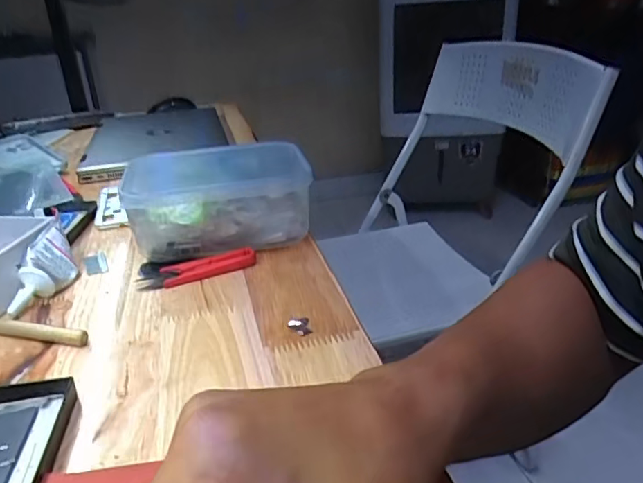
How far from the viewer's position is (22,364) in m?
0.360

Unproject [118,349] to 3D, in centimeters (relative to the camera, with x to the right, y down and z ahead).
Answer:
(-14.2, 7.5, 37.2)

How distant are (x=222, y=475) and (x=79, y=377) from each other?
0.234 meters

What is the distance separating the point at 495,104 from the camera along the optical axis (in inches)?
36.03

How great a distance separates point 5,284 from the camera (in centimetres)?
41.4

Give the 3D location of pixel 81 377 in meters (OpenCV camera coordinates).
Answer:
(-0.157, 0.088, 0.346)

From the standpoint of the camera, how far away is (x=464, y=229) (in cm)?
201.4

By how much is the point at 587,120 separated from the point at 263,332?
587mm

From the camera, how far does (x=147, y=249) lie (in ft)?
1.558

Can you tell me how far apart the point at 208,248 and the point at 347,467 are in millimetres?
329

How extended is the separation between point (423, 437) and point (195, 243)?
0.318 meters

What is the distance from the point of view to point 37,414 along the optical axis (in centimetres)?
31.3

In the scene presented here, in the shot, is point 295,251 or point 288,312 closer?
point 288,312

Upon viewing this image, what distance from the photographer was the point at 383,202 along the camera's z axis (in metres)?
1.150

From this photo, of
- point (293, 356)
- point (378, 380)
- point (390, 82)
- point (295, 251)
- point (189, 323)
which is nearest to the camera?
point (378, 380)

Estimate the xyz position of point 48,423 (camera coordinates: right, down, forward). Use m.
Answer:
(-0.159, 0.106, 0.308)

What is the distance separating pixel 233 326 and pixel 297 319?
0.047 metres

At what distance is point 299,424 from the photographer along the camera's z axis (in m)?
0.173

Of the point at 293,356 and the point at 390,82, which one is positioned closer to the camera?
the point at 293,356

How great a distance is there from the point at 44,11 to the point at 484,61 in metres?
0.726

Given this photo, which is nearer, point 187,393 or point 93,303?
point 187,393

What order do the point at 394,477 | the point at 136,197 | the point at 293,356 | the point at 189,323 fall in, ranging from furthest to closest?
the point at 136,197 > the point at 189,323 > the point at 293,356 > the point at 394,477

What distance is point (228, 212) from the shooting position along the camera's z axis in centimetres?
46.3
